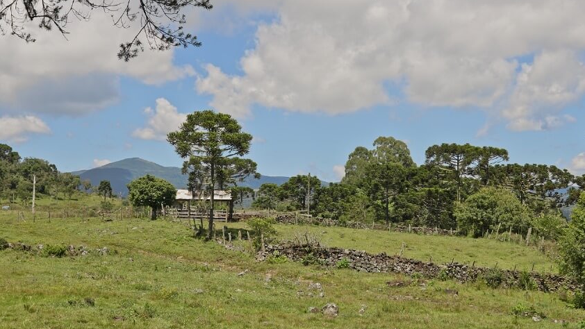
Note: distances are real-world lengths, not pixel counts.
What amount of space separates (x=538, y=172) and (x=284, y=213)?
124ft

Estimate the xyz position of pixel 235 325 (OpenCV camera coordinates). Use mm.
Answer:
(-2021, 5702, 16435)

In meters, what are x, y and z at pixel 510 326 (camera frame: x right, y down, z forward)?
(8.45, 6.29, 17.81)

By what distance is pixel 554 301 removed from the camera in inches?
967

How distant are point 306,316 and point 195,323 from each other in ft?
14.6

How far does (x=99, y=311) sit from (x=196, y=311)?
11.3 ft

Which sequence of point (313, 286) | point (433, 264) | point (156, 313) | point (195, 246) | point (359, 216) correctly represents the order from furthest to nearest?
point (359, 216), point (195, 246), point (433, 264), point (313, 286), point (156, 313)

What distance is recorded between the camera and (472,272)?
99.0 ft

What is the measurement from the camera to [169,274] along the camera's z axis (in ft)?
86.1

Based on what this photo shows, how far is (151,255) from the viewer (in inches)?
1310

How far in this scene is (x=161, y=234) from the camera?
4228 centimetres

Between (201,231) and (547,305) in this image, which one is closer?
(547,305)

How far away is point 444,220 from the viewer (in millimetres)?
68376

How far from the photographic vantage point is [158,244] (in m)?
38.2

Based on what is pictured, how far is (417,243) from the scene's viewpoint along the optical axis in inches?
1817

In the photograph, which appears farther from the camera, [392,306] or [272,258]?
[272,258]

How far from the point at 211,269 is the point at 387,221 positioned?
155ft

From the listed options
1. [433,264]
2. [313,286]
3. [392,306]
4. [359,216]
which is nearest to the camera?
[392,306]

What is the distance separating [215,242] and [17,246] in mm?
14914

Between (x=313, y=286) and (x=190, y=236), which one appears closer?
(x=313, y=286)

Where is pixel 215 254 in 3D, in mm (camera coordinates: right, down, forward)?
(-5990, 6990, 35916)

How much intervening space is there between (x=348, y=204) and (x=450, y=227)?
15613 mm

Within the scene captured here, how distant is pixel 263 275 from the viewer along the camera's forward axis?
28.6 meters
